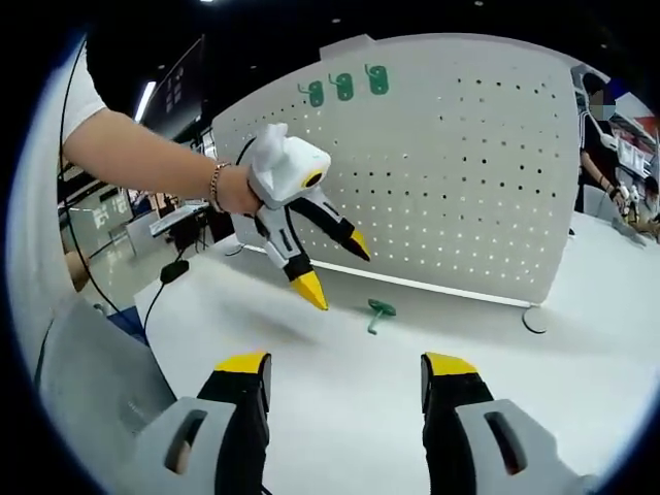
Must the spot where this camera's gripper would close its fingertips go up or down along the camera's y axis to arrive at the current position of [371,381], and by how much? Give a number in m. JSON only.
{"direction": "down", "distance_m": 0.083}

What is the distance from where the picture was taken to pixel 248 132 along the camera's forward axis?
1.228ft

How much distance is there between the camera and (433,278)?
322 mm

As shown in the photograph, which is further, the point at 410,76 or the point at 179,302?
the point at 179,302

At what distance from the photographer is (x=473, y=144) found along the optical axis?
0.205 m

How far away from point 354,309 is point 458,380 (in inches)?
9.82

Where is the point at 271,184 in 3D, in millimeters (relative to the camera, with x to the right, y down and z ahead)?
(-72, -71, 205)

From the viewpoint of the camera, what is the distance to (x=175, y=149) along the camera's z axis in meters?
0.190

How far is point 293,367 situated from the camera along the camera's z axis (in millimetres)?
232

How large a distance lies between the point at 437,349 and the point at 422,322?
0.051 metres

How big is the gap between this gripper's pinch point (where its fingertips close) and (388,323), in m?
0.169

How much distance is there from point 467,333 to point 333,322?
0.612 ft

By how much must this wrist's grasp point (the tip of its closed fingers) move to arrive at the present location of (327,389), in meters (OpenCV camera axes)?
(-0.028, 0.091, 0.076)

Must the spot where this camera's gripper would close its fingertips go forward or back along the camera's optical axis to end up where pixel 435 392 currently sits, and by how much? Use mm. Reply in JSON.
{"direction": "back", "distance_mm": 60}

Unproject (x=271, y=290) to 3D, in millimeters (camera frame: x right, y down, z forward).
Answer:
(-129, 67, 381)

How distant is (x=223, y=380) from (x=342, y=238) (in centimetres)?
24.1

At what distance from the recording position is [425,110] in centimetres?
21.4

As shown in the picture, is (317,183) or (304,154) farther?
(317,183)

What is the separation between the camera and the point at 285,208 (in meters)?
0.241

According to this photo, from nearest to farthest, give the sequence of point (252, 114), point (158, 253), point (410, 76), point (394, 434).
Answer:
point (394, 434) < point (410, 76) < point (252, 114) < point (158, 253)

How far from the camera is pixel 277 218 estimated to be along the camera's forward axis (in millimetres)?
232

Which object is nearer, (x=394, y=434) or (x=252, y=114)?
(x=394, y=434)

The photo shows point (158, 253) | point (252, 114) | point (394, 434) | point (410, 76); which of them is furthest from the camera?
point (158, 253)

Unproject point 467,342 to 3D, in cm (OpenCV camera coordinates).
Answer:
(15.8, 11.3, 22.7)

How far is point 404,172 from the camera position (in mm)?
270

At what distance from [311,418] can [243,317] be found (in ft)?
0.679

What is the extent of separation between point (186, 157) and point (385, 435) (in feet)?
1.236
